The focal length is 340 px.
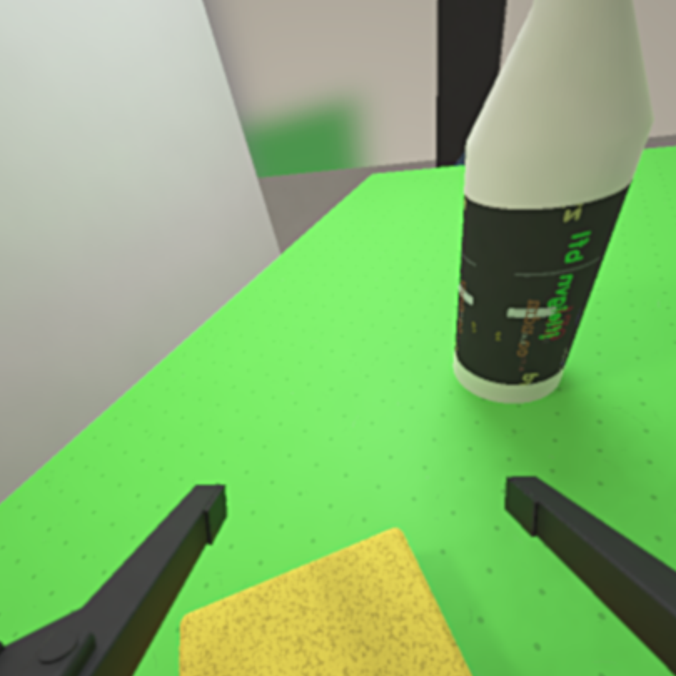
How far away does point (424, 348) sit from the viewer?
0.840 ft

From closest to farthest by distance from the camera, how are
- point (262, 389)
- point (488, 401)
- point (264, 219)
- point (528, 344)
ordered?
1. point (528, 344)
2. point (488, 401)
3. point (262, 389)
4. point (264, 219)

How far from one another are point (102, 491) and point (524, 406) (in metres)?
0.265

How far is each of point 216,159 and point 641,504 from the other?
0.756 m

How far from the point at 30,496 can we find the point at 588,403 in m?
0.351

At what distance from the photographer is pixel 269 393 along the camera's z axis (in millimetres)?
248

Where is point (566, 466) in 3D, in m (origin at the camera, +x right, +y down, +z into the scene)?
(0.113, 0.065, 0.166)

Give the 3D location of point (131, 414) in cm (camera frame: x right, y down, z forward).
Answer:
(-16.1, 6.1, 25.7)

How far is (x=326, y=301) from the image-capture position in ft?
1.104

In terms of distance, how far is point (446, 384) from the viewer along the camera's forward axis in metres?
0.223

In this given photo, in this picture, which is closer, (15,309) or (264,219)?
(15,309)

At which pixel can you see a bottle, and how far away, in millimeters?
[553, 159], 130 millimeters

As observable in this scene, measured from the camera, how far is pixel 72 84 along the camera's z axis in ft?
1.536

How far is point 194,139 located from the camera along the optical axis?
0.633 meters

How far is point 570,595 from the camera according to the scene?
12.4 cm

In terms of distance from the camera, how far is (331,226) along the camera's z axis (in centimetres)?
49.3

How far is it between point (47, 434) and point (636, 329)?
2.159 ft
